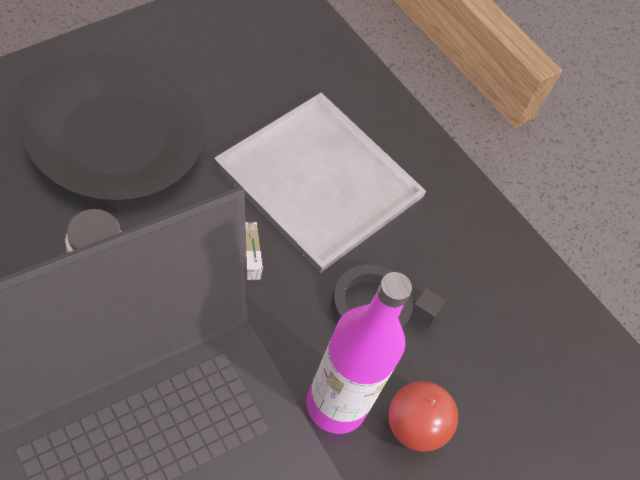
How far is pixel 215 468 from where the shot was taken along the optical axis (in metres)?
1.058

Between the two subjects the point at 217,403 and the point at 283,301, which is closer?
the point at 217,403

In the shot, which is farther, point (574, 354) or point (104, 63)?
point (104, 63)

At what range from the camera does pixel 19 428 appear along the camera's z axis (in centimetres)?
104.3

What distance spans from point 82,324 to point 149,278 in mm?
86

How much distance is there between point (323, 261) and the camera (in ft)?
4.030

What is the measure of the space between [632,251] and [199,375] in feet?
5.302

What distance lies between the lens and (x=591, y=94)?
2.688 m

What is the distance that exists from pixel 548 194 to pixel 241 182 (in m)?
1.387

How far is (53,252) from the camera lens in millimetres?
1180

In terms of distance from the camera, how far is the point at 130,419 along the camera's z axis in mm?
1070

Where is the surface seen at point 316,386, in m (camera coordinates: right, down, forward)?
(-0.004, 0.170, 1.074)

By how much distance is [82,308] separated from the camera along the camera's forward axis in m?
0.985

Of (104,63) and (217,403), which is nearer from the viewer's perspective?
(217,403)

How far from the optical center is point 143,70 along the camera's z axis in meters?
1.341

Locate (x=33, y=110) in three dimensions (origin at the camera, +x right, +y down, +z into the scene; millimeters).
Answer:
(-392, -177, 1269)

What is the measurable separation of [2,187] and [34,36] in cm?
134.6
